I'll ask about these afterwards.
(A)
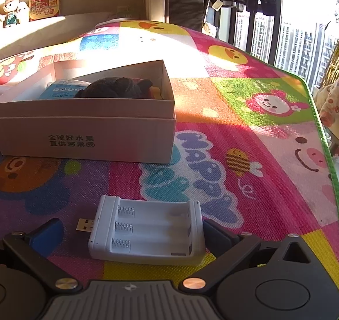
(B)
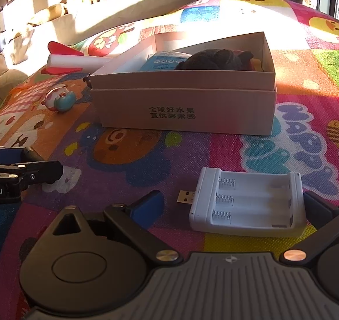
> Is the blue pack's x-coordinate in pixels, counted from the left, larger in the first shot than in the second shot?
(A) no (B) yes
(A)
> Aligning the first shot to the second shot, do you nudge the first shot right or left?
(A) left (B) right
(B)
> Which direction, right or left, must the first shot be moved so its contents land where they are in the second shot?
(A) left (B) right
(B)
